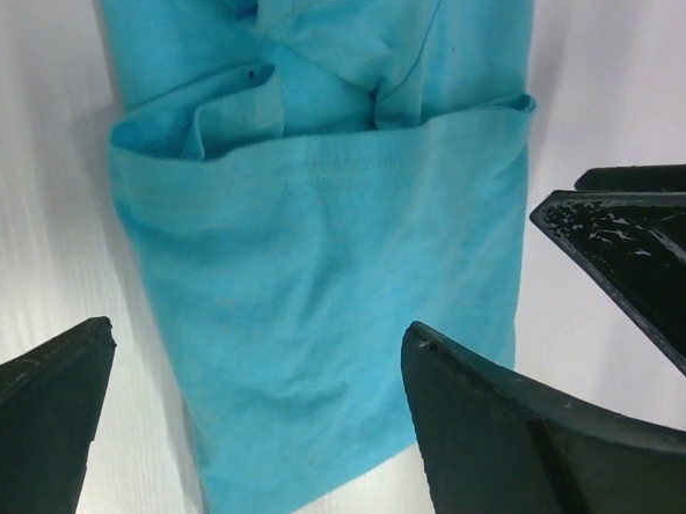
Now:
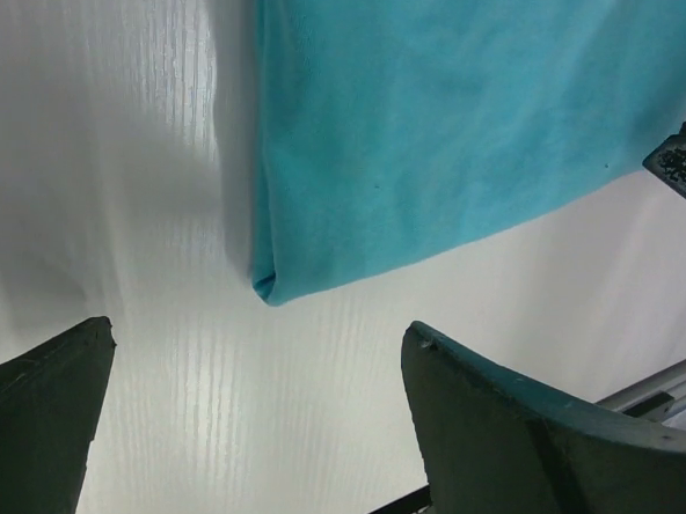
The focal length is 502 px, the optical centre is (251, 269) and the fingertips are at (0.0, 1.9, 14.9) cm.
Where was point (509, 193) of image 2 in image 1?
[380, 443]
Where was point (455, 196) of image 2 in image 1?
[338, 457]
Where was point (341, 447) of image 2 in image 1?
out of view
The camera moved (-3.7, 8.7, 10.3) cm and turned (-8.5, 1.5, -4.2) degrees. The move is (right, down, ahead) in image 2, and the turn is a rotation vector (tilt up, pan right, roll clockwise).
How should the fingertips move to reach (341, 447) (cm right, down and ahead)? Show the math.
Same point in image 1: out of view, so can't triangulate
Depth ≈ 26.2 cm
Right of the camera = (x - centre x) * depth / focal length = (341 - 251) * 26.2 / 502 = 4.7 cm
Down from the camera = (y - centre y) * depth / focal length = (447 - 269) * 26.2 / 502 = 9.3 cm
Offset = (right, down, depth) - fingertips = (4.7, 9.3, 26.2) - (0.0, 1.9, 14.9) = (4.7, 7.4, 11.3) cm
Between the fingers? no
